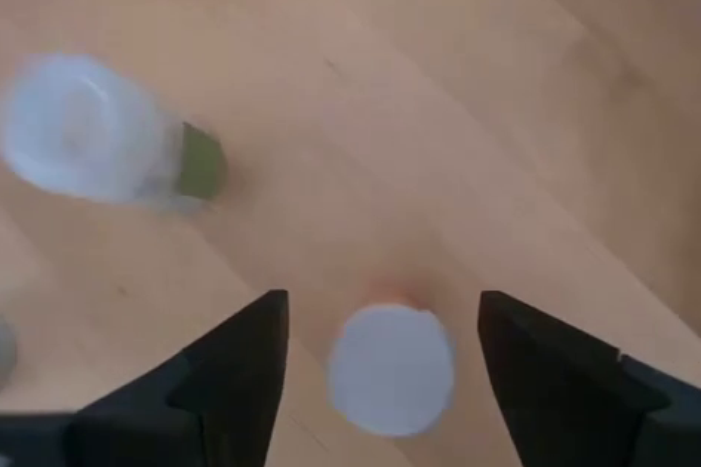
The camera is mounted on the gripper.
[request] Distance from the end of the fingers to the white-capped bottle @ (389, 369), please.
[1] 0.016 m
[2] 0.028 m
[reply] 1
